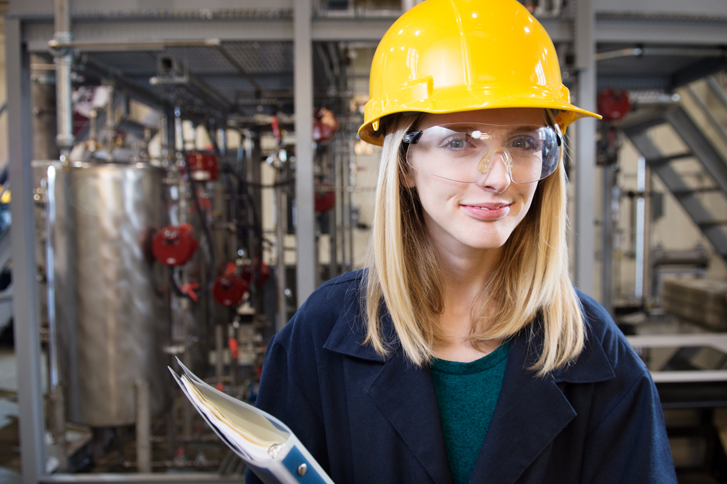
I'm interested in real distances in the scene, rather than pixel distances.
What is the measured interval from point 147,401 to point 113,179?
48.6 inches

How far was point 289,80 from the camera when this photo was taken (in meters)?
3.21

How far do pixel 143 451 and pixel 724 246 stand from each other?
17.4 feet

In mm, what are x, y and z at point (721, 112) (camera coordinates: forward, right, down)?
(6520, 5383, -1939)

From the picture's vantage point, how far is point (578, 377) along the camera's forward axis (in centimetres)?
73

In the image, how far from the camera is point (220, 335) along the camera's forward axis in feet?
10.7

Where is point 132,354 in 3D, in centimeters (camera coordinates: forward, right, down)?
(240, -128, 62)

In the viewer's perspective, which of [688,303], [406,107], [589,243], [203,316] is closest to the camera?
[406,107]

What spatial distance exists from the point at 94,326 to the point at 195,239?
70cm

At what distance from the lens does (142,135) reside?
4.71 m

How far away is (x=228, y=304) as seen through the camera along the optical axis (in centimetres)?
302

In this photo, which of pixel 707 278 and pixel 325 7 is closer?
pixel 325 7

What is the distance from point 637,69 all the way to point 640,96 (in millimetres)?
271

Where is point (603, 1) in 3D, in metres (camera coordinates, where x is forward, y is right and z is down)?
(2.04, 1.13, -1.13)

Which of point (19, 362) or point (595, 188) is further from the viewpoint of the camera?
point (595, 188)

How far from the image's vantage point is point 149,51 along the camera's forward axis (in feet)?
7.89

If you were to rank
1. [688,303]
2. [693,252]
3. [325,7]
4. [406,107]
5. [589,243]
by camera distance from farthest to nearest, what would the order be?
[693,252] > [688,303] > [325,7] > [589,243] > [406,107]

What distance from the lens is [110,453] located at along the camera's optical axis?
2934 mm

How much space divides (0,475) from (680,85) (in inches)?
214

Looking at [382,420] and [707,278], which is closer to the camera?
[382,420]

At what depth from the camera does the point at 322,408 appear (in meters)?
0.80

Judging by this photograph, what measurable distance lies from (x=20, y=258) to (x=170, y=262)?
668mm

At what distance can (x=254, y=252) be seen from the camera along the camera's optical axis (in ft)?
12.6
